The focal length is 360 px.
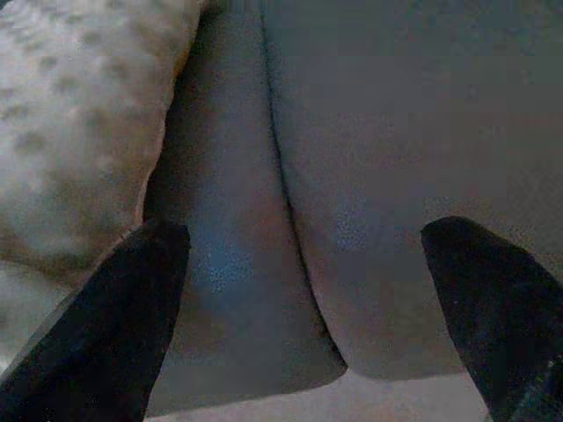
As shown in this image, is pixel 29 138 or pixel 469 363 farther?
pixel 29 138

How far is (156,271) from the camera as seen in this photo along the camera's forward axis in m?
0.074

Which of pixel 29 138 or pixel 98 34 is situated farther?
pixel 98 34

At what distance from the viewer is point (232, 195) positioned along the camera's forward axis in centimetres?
16.5

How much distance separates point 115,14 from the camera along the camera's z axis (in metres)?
0.167

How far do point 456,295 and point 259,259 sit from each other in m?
0.086

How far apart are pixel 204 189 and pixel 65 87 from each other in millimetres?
68

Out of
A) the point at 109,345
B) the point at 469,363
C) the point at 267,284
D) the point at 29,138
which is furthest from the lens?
the point at 267,284

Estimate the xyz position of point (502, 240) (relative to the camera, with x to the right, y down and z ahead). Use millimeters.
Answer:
(50, 8, 80)

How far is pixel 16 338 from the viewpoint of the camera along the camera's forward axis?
8.2 centimetres

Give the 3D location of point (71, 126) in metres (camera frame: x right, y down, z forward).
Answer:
(-0.075, -0.029, 0.126)

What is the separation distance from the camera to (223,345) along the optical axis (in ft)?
0.483

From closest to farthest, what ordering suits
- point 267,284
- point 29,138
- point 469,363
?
point 469,363
point 29,138
point 267,284

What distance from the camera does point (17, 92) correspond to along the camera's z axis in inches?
5.29

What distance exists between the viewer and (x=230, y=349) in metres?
0.148

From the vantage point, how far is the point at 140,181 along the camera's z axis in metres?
0.140

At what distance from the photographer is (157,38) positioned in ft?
0.580

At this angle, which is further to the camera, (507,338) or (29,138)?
(29,138)

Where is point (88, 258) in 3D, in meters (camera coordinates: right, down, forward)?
(-0.060, 0.016, 0.108)

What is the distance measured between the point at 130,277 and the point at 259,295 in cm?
8.9

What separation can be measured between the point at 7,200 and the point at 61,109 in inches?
1.63

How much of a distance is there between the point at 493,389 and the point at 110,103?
5.95 inches

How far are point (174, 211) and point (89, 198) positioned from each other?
4.6cm
